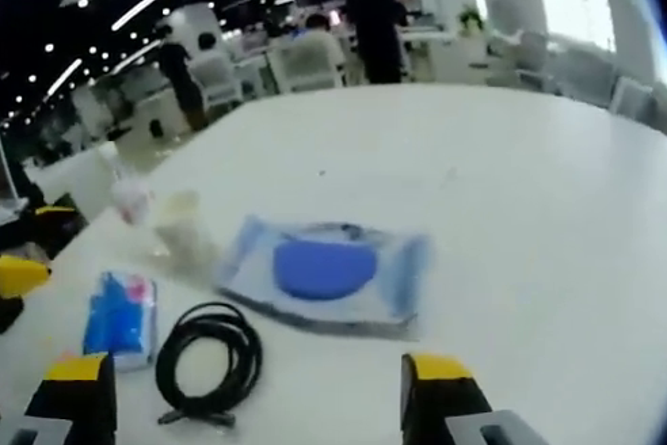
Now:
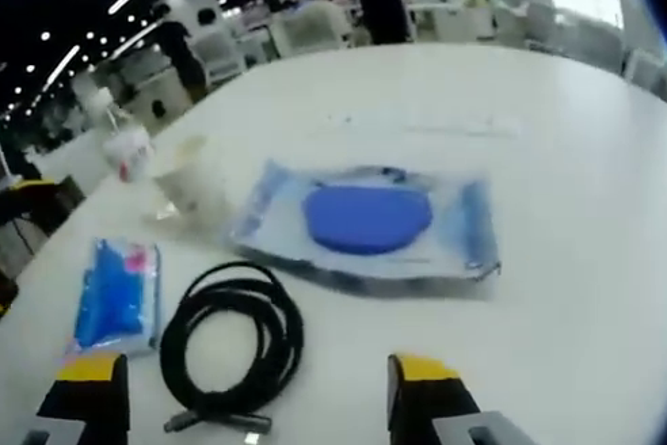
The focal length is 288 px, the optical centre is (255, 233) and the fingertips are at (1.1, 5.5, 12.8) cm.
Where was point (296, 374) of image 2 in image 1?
[257, 386]
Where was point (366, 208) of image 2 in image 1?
[323, 261]
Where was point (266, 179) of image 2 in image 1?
[245, 232]
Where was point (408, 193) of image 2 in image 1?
[360, 249]
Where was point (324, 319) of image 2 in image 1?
[280, 347]
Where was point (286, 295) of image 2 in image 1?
[253, 328]
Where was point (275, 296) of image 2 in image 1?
[245, 328]
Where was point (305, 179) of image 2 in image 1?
[277, 232]
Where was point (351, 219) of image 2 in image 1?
[309, 270]
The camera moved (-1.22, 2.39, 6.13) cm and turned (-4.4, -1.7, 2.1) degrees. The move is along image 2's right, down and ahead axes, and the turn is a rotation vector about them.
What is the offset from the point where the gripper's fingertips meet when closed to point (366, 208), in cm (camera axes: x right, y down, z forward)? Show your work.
Same point in image 1: (323, 261)
Lens distortion: too large to triangulate
Depth by eye ≈ 21.3 cm
Right of the camera ≈ 8.7 cm
Down from the camera ≈ -2.0 cm
From the fingertips = (right, down, depth) − fingertips = (8.7, -2.0, 21.3) − (1.1, 5.5, 12.8) = (7.6, -7.5, 8.5) cm
Would closing now pinch that exact spot? no
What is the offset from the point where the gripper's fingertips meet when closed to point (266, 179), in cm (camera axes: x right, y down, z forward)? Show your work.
Same point in image 1: (245, 232)
Lens distortion: small
Without the rotation = (245, 232) rotated by (4.4, 1.7, -2.1) degrees = (253, 210)
Shift in y = 210 − 179 = 31 px
Pixels from centre = 210 − 233 = -23 px
Depth = (focal length × move down − pixels from centre × move ahead) / shift = (288 × 2.39 − (-23) × 6.13) / 31 = (688.32 − (-140.99)) / 31 = 829.31 / 31 = 26.8 cm
Right of the camera = (x − centre x) × depth / focal length = (266 − 255) × 26.8 / 288 = 1.0 cm
Down from the camera = (y − centre y) × depth / focal length = (179 − 233) × 26.8 / 288 = -5.0 cm
From the fingertips = (right, down, depth) − fingertips = (1.0, -5.0, 26.8) − (1.1, 5.5, 12.8) = (-0.1, -10.5, 14.0) cm
Would closing now pinch that exact spot? no
